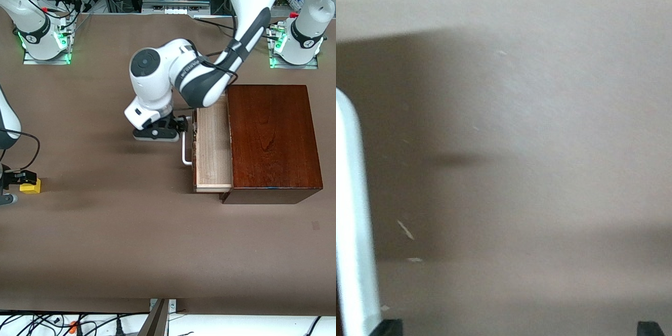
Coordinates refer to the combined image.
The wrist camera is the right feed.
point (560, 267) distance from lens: 0.289 metres
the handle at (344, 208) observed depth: 0.176 metres
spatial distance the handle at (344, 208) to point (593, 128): 0.172 metres
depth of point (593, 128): 0.277 metres
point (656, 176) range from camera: 0.270 metres
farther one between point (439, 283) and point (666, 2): Point (439, 283)
